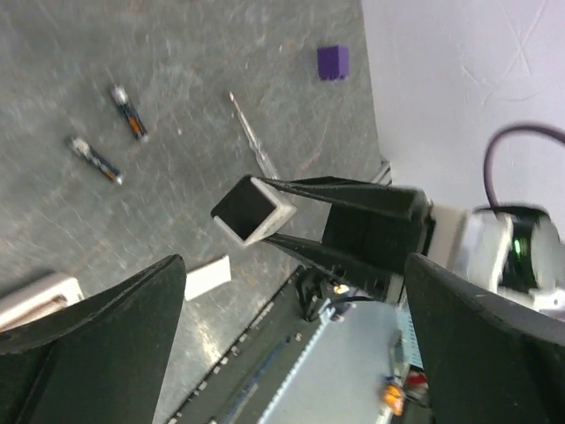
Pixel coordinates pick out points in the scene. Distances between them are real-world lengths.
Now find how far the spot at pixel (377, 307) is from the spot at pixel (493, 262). About 60.0 cm.
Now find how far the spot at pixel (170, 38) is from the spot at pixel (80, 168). About 13.4 cm.
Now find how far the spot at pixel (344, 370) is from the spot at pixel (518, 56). About 59.0 cm.
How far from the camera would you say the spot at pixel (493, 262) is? About 21.5 cm.
